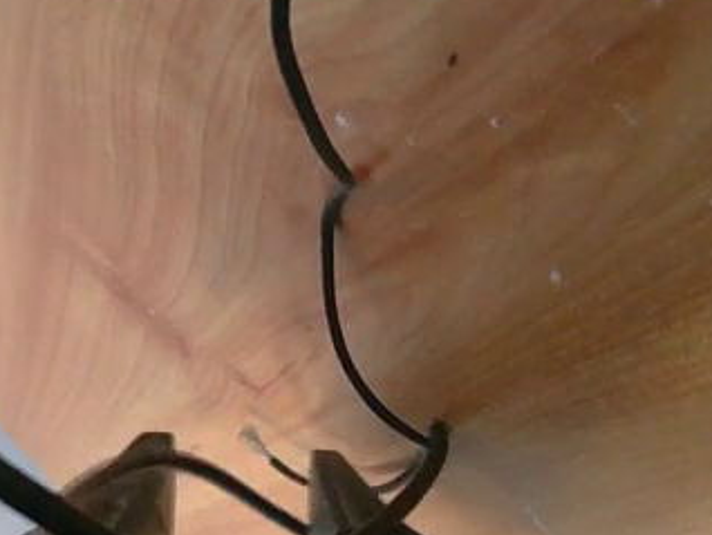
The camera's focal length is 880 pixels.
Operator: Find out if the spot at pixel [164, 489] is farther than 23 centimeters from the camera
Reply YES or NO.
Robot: NO
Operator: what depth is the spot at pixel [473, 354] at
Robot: 11.2 centimeters
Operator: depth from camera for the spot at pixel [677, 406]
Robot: 9.4 centimeters
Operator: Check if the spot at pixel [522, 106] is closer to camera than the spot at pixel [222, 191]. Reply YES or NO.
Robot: YES
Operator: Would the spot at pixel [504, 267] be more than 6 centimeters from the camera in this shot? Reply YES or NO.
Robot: YES
